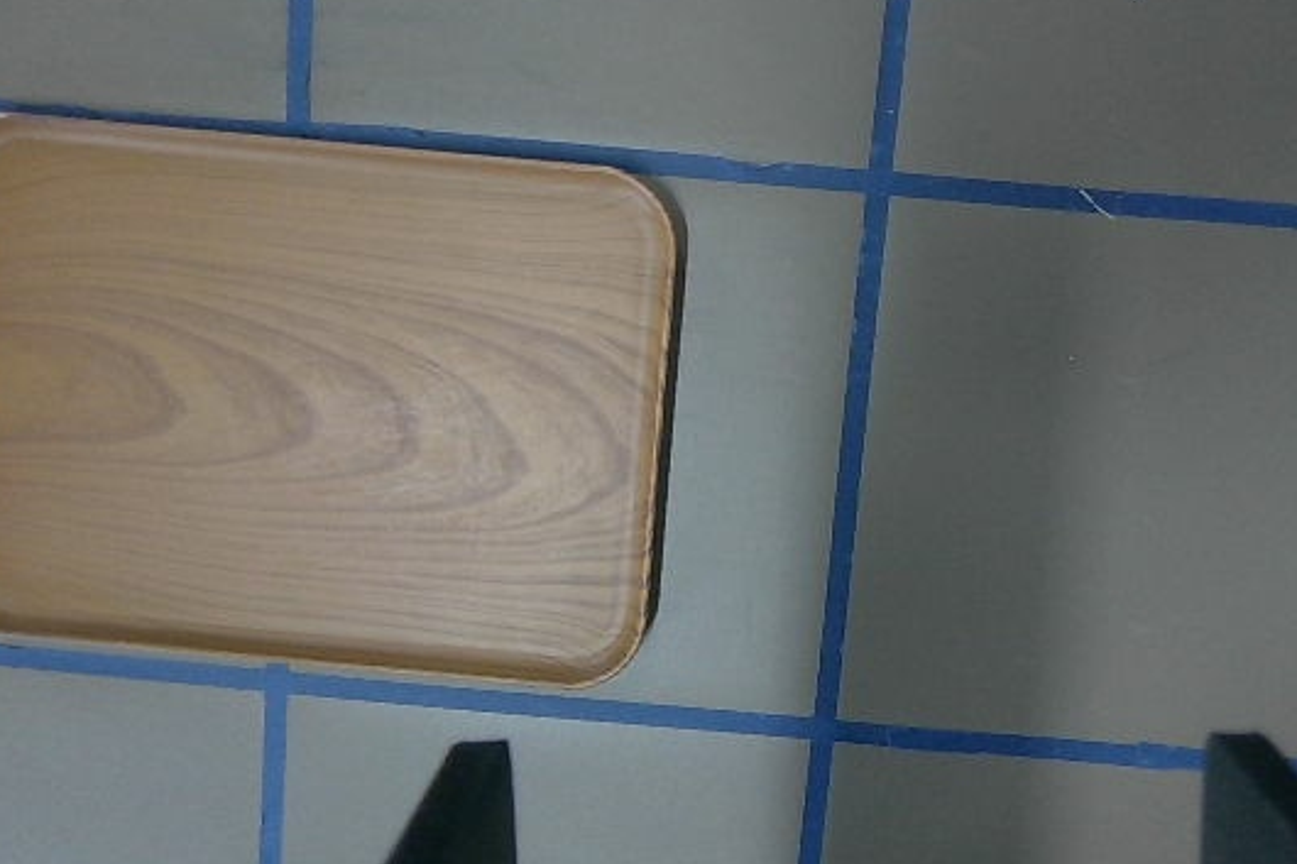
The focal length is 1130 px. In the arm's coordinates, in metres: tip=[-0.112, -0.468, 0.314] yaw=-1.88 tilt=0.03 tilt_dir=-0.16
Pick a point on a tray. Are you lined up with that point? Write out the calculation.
Tray: at (319, 402)
Spot straight below the gripper: (802, 432)
Gap right in the picture ≈ -0.207 m
Gap up in the picture ≈ 0.017 m
Picture right, in the arm's axes = (cos(yaw), sin(yaw)) = (cos(-1.88), sin(-1.88)) = (-0.304, -0.953)
Picture up, in the arm's axes = (-sin(yaw), cos(yaw)) = (0.953, -0.304)
Move = gap right × picture right + gap up × picture up = -0.207 × (-0.304, -0.953) + 0.017 × (0.953, -0.304) = (0.079, 0.192) m
New position = tip + move = (-0.112, -0.468) + (0.079, 0.192) = (-0.033, -0.276) m
Distance to move = √(0.079² + 0.192²) = 0.208 m
Lined up (within 0.02 m)? 0.208 ≥ 0.02, so no
